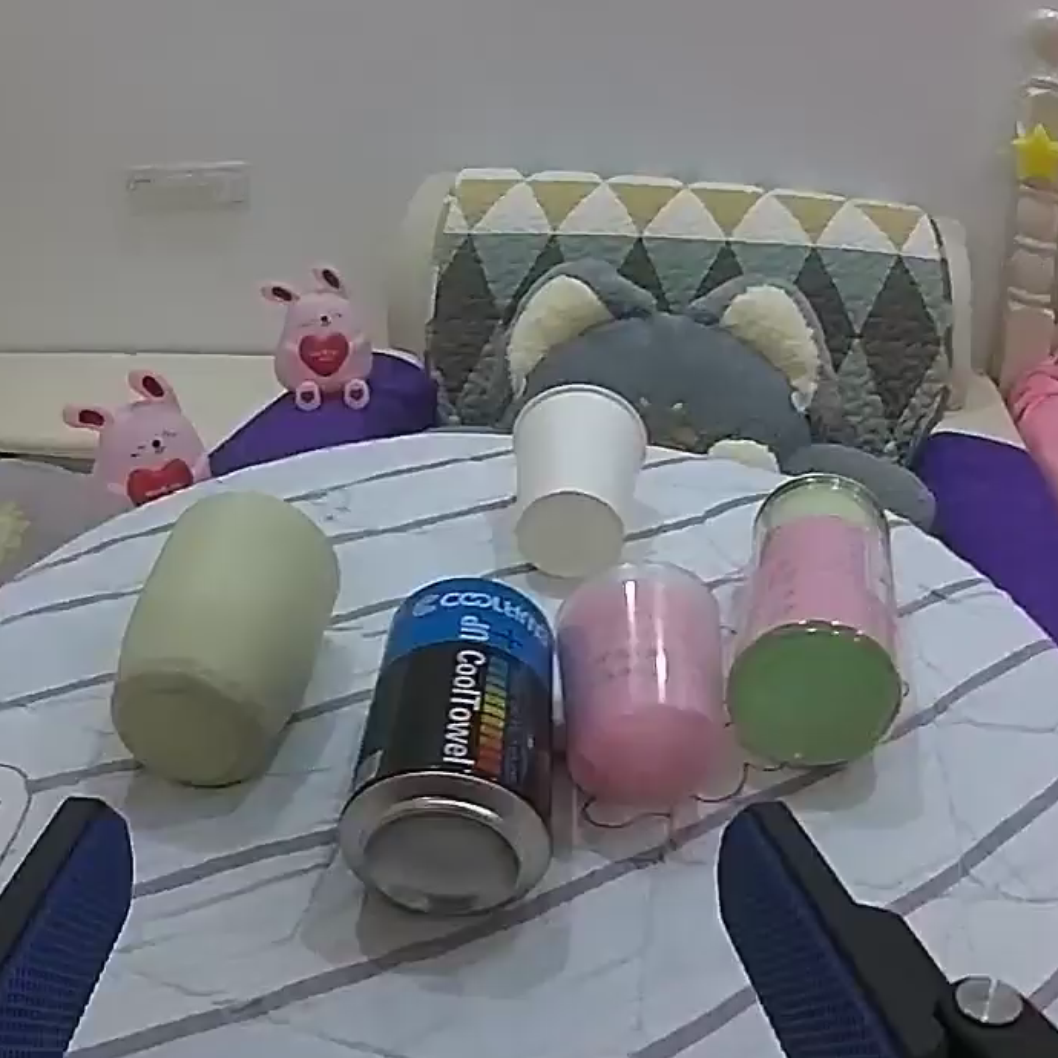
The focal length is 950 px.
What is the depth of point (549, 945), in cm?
27.7
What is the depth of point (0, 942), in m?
0.08
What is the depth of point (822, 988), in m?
0.08
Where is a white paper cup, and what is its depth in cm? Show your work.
Location: (577, 437)
Endpoints: (517, 482), (635, 482)
Size in the image = 635 - 517 = 118 px
Real size ~ 5.9 cm
Depth = focal length * real size / size in the image = 950 * 5.9 / 118 = 47.5 cm
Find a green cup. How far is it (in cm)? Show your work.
Location: (236, 603)
Endpoints: (136, 606), (310, 671)
Size in the image = sqrt((310 - 136)**2 + (671 - 606)**2) = 186 px
Real size ~ 7.1 cm
Depth = focal length * real size / size in the image = 950 * 7.1 / 186 = 36.3 cm
